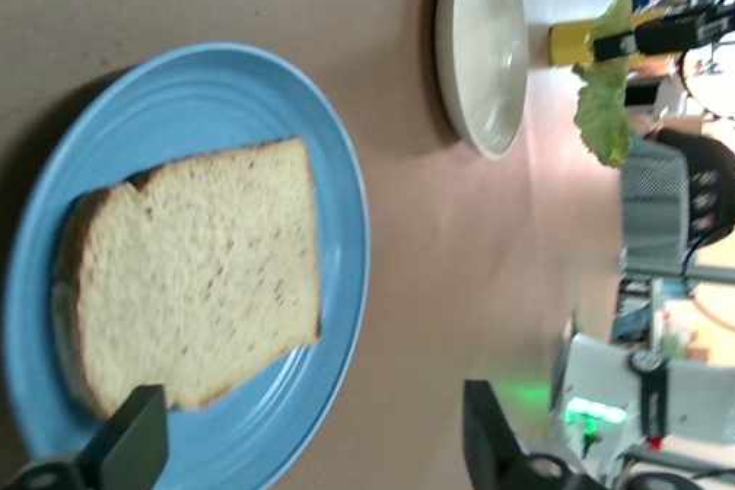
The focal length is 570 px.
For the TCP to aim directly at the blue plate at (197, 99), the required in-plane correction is six centimetres left and nine centimetres up.
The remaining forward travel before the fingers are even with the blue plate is nine centimetres.
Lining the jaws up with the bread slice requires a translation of six centimetres left and two centimetres up.
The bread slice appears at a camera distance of twenty-three centimetres.
